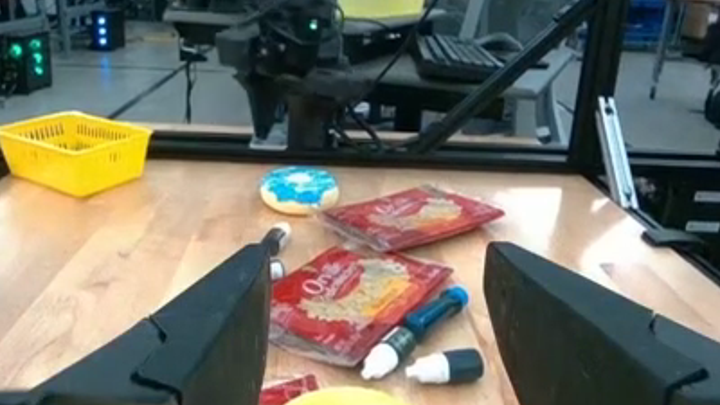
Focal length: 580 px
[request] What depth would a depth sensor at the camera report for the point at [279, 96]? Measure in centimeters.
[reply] Around 62.6 cm.
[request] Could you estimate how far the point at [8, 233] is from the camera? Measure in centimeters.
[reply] Around 51.9 cm.
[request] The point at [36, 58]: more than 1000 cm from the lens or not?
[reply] No.
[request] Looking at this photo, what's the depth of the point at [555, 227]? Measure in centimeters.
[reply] Around 61.3 cm.
